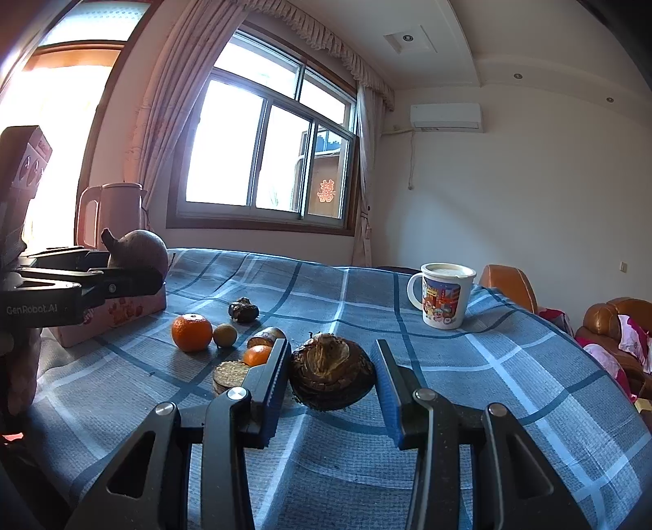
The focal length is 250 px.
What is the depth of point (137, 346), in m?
0.21
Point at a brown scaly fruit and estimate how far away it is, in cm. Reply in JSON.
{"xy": [332, 377], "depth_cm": 9.9}
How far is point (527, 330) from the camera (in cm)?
25.4
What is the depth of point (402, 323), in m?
0.39
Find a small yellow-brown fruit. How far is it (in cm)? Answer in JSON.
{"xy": [225, 335], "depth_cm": 25.1}
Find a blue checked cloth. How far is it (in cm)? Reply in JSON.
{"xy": [468, 387], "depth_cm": 21.2}
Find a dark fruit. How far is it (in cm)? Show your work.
Pixel: (243, 310)
Endpoints: (230, 318), (256, 305)
Span in pixels = √((256 − 230)² + (318 − 305)²) = 29 px
Actual span ≈ 4.0 cm
Distance = focal length × actual span / span in pixels = 250 × 4.0 / 29 = 34.5 cm
